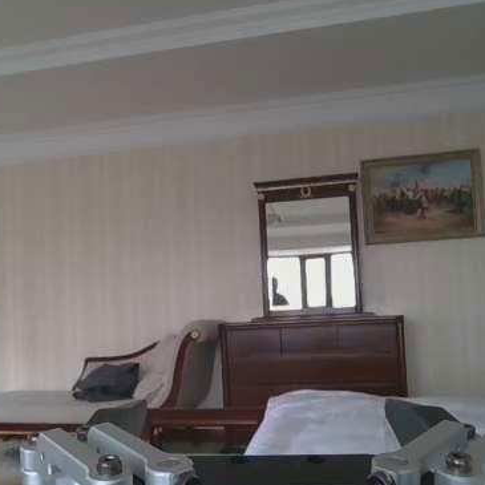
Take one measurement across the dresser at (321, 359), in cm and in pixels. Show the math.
True size ≈ 114.1 cm
Opposite edges: (223, 365), (404, 354)
Apparent size = √((404 - 223)² + (365 - 354)²) = 181 px
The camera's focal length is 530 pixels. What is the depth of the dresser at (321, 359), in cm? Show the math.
Depth = focal length × true size / apparent size = 530 × 114.1 / 181 = 334.1 cm
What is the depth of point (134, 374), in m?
3.586
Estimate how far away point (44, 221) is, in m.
4.254
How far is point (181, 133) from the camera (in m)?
4.039
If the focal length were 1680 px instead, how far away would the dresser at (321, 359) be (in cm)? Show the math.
Depth = focal length × true size / apparent size = 1680 × 114.1 / 181 = 1059.0 cm
